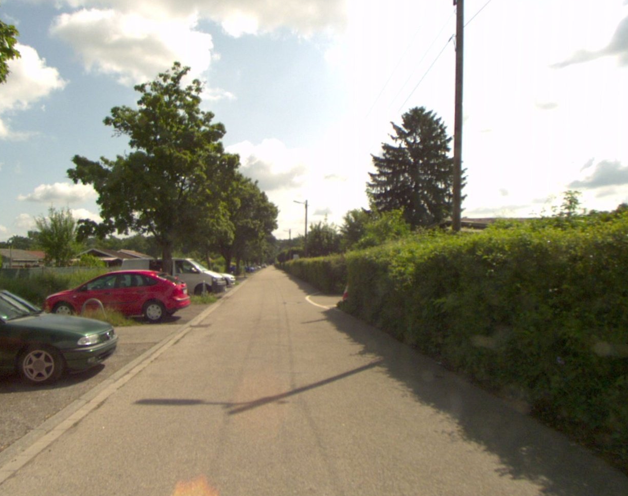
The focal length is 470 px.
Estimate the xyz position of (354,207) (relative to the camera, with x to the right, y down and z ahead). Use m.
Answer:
(3.97, -4.35, 52.18)

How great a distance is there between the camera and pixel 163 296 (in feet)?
42.5

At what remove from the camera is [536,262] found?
16.1 ft

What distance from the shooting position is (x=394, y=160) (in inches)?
1929

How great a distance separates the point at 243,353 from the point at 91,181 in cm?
1376

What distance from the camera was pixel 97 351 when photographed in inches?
251

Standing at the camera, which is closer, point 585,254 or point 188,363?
point 585,254

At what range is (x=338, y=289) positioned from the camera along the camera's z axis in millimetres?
22386

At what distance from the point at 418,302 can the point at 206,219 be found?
44.0 feet

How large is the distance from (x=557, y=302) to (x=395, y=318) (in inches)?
200

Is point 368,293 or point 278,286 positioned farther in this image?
point 278,286

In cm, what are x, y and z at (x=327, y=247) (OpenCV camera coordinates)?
(102, 3, 5156)

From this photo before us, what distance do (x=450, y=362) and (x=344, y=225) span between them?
152 ft

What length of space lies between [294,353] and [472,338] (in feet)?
11.7

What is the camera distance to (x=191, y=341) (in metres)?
10.2

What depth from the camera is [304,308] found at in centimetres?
1664

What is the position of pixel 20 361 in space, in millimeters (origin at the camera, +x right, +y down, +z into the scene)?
(-4328, 1658, 6382)

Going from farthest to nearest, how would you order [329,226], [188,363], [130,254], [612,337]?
[329,226] > [130,254] > [188,363] > [612,337]

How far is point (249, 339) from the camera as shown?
33.8 feet

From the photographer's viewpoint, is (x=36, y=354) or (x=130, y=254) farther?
(x=130, y=254)

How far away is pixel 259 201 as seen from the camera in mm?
45401

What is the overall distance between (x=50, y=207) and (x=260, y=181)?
2365cm

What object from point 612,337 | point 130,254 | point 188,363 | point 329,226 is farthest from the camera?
point 329,226
